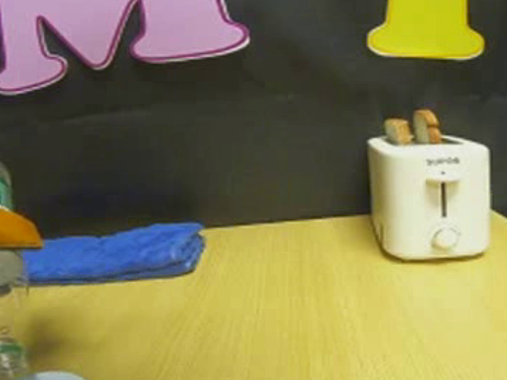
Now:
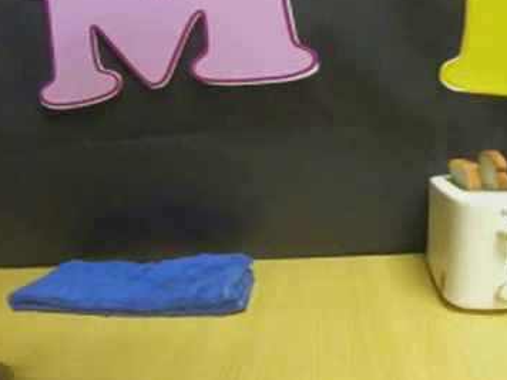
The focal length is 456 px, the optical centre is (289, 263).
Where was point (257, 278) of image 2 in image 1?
[207, 243]
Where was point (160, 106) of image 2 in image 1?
[103, 86]
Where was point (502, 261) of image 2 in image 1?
[434, 209]
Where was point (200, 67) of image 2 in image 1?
[139, 48]
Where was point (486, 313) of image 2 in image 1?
[426, 263]
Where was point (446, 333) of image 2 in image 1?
[389, 285]
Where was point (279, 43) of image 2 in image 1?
[212, 21]
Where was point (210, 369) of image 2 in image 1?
[157, 323]
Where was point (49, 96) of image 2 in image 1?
[0, 83]
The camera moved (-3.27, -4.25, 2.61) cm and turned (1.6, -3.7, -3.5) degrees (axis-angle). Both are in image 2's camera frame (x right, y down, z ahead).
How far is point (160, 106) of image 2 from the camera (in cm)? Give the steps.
Match in image 1: (103, 86)
Lens distortion: too large to triangulate
Depth by eye ≈ 55.5 cm
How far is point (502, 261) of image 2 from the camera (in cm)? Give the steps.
Match in image 1: (434, 209)
Lens distortion: too large to triangulate
Depth by eye ≈ 46.7 cm
